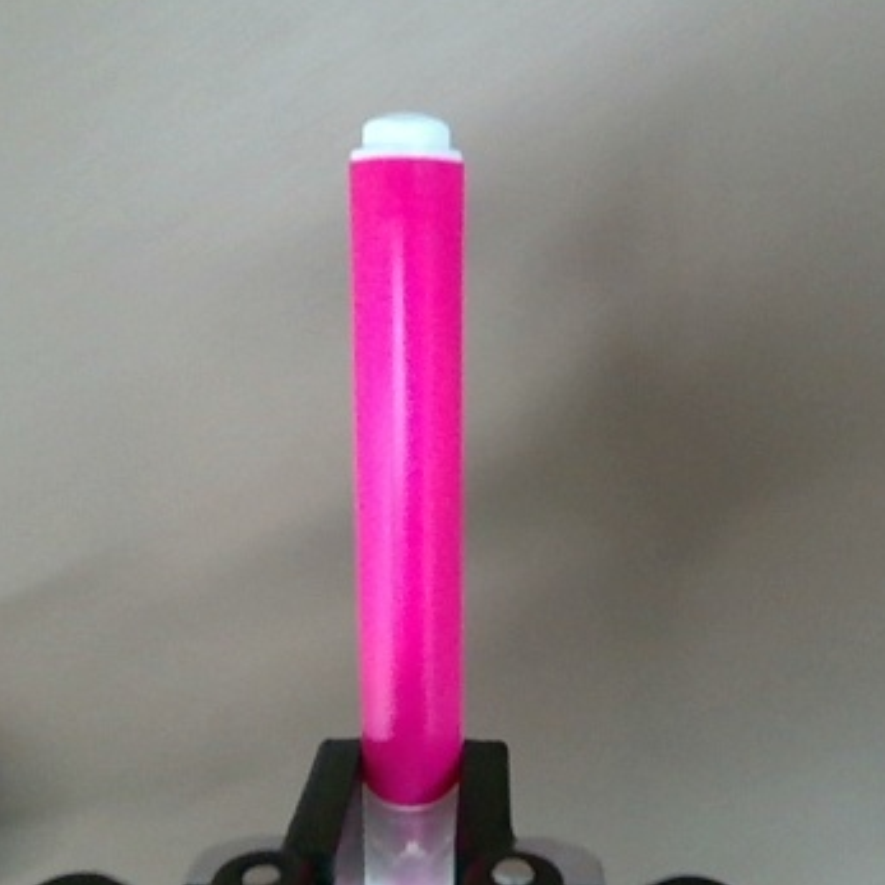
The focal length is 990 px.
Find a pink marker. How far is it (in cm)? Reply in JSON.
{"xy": [404, 167], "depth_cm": 12.6}
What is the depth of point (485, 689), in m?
0.309
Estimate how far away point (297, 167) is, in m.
0.255
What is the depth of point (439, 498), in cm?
13.6
